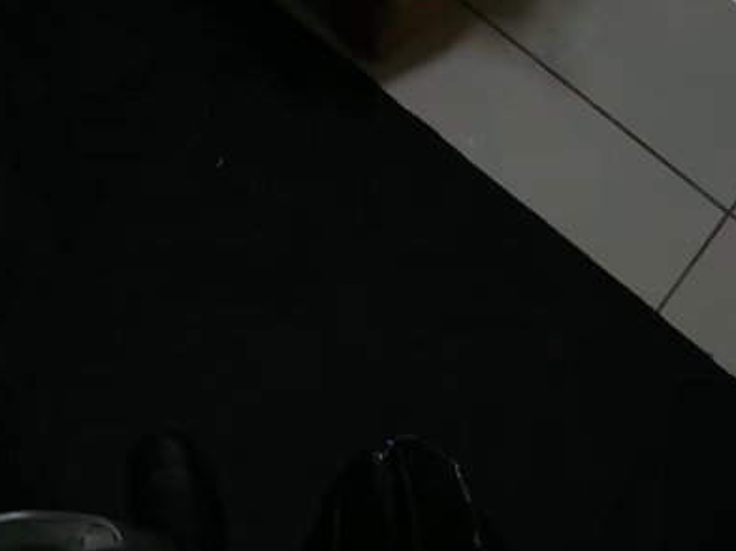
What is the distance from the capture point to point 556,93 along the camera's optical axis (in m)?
0.70

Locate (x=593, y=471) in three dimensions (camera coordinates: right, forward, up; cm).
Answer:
(19.2, 65.0, -16.7)

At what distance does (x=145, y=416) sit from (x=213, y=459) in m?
0.06

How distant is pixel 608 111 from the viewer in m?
0.71

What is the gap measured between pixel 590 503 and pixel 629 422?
78 millimetres

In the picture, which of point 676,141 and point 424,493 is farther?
point 676,141

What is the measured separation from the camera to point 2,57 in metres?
0.62

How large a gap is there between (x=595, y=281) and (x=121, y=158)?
420 mm

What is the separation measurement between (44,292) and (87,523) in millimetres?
322

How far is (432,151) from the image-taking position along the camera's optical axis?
26.46 inches

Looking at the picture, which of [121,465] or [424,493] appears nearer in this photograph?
[424,493]

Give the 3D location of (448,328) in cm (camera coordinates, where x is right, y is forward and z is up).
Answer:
(6.8, 64.8, -4.5)

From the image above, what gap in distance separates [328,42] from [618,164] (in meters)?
0.28

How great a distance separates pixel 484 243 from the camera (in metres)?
0.67

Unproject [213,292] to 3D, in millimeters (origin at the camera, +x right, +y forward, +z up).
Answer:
(-126, 616, -14)

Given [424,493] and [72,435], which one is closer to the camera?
[424,493]

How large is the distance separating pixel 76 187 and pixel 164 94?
0.11 m

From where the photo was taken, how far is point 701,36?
2.431 ft

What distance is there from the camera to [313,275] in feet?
2.08

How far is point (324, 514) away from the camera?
0.09 m

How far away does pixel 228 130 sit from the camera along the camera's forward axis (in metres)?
0.64
